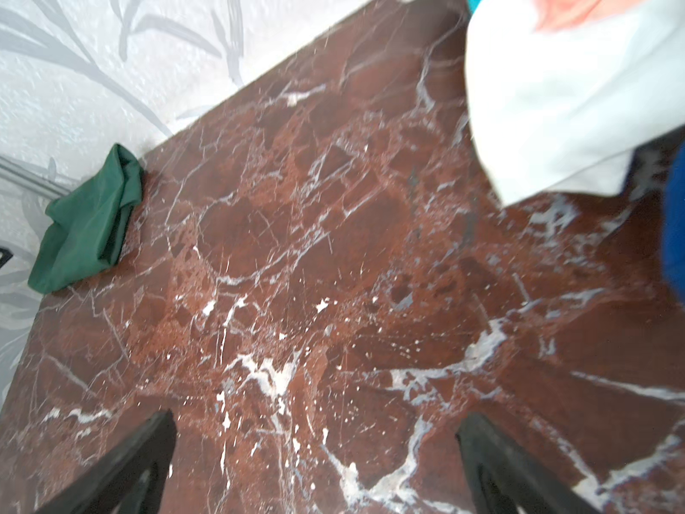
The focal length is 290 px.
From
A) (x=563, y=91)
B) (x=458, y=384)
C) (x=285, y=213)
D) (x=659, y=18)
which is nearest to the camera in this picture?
(x=659, y=18)

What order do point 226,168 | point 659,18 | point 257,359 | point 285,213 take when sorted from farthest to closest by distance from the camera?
1. point 226,168
2. point 285,213
3. point 257,359
4. point 659,18

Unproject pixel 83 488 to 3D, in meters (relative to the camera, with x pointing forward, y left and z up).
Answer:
(0.058, 0.058, -0.048)

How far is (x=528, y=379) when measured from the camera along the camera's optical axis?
19.4 centimetres

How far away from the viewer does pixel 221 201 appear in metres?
0.401

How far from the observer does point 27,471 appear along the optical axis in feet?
1.258

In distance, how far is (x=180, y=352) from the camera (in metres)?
0.331

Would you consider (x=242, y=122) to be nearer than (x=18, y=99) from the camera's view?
Yes

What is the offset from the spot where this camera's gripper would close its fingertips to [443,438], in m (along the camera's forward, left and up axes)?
(0.106, -0.077, -0.062)

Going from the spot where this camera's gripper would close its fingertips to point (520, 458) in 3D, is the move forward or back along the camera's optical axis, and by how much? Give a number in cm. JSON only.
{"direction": "back", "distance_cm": 1.9}

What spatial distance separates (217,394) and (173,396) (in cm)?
7.0

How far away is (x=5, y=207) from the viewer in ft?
1.981

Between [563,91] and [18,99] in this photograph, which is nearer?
[563,91]

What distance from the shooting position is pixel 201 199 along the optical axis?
0.426 meters

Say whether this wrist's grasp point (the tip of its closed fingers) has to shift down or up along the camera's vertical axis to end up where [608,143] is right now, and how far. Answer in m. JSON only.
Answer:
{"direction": "up", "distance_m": 0.096}

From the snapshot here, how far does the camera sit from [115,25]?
0.423 meters

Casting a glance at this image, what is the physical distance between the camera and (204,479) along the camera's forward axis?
0.260 metres

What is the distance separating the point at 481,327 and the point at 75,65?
0.715 metres

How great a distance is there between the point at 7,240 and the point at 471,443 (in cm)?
96.5

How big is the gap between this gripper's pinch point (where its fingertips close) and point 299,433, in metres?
0.172

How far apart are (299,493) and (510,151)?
0.869 ft

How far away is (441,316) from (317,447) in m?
0.137

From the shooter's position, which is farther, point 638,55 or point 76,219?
point 76,219

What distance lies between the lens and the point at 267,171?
380 mm

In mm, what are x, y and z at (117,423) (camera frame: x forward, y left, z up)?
(337, 286, -197)

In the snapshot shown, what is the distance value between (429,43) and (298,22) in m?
0.241

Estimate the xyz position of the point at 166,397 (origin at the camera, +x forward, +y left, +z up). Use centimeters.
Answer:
(31.5, 20.5, -15.2)
